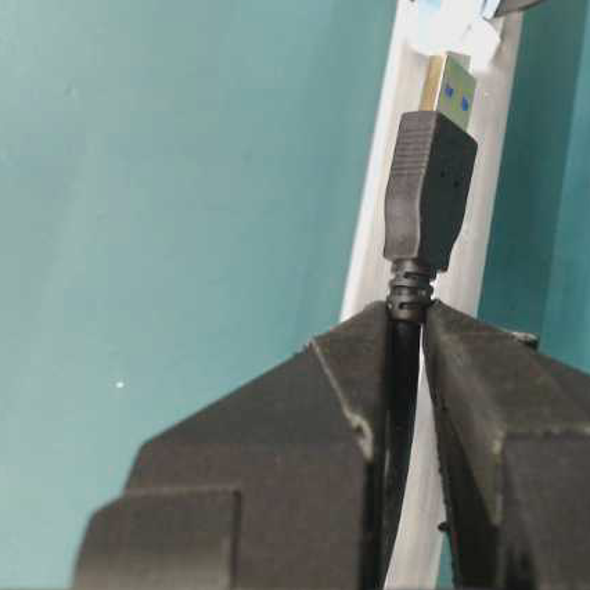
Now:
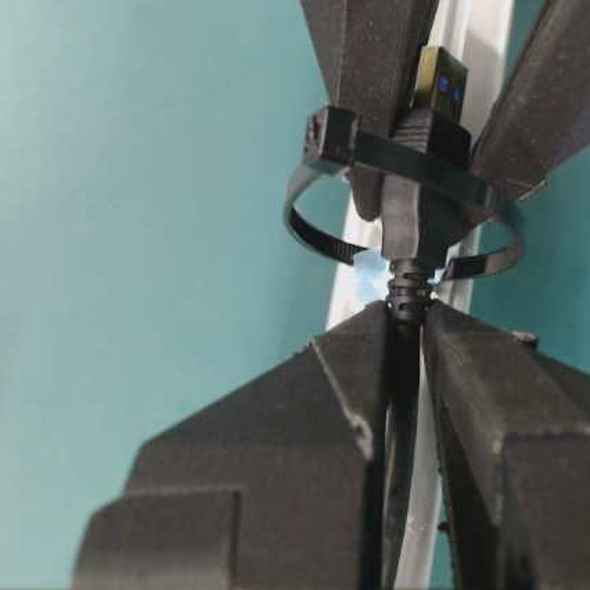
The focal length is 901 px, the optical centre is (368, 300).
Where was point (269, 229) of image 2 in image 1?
[335, 11]
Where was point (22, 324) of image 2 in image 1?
[112, 86]
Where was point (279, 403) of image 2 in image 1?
on the gripper
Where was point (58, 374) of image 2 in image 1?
[145, 129]
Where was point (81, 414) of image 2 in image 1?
[165, 165]
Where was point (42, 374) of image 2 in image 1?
[130, 129]
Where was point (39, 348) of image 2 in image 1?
[127, 106]
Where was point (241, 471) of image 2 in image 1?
on the gripper
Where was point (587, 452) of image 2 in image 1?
on the gripper
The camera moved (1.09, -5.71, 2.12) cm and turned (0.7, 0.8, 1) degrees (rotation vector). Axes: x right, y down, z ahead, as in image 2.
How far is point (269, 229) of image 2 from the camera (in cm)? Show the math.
Match in image 1: (335, 11)
Lens distortion: small
Corrected for the turn = (335, 11) rotated by (-0.7, -0.8, -1) degrees = (318, 24)
Shift in y = 24 - 229 = -205 px
Pixels from centre = 24 - 300 = -276 px
Depth = (focal length × move down - pixels from centre × move ahead) / shift = (901 × (-5.71) - (-276) × 2.12) / (-205) = (-5144.71 - (-585.12)) / (-205) = -4559.59 / (-205) = 22.2 cm
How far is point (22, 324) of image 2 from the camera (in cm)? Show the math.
Match in image 1: (112, 86)
Lens distortion: small
Corrected for the turn = (112, 86) rotated by (-0.7, -0.8, -1) degrees = (95, 101)
Shift in y = 101 - 324 = -223 px
Pixels from centre = 101 - 300 = -199 px
Depth = (focal length × move down - pixels from centre × move ahead) / shift = (901 × (-5.71) - (-199) × 2.12) / (-223) = (-5144.71 - (-421.88)) / (-223) = -4722.83 / (-223) = 21.2 cm
